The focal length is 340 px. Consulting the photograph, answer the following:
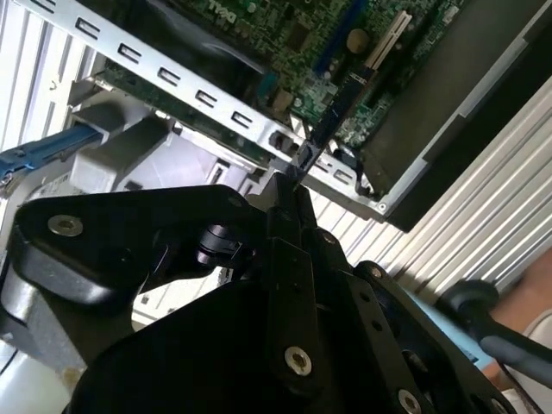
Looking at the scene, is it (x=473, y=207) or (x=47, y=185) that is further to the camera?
(x=473, y=207)

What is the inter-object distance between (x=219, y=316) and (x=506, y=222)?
452 mm

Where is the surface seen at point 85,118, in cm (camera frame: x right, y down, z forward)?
(-17.9, -8.3, 31.9)

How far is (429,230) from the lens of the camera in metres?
0.415

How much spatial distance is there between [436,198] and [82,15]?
22.1 centimetres

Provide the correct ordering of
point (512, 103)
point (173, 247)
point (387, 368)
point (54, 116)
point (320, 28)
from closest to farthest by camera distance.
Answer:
point (387, 368), point (173, 247), point (512, 103), point (320, 28), point (54, 116)

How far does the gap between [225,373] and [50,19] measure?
19.4 centimetres

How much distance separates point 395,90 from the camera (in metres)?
0.332

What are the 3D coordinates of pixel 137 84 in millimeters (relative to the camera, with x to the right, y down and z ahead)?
(-116, -103, 284)

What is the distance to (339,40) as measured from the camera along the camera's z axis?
312mm

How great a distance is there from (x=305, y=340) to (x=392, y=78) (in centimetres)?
31.7

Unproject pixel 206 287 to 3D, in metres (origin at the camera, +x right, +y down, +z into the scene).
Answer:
(-0.094, 0.110, 0.463)

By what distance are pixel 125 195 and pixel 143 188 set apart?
31.5 cm

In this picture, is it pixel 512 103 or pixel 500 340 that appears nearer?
pixel 512 103

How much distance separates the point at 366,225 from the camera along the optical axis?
413 millimetres

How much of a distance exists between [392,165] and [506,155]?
0.605ft

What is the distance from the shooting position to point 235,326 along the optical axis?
7.3 centimetres

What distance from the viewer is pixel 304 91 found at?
1.101ft

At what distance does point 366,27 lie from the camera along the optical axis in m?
0.308

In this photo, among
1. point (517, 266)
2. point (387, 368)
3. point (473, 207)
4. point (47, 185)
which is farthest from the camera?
point (517, 266)

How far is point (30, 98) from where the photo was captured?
1.157ft

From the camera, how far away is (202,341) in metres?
0.066
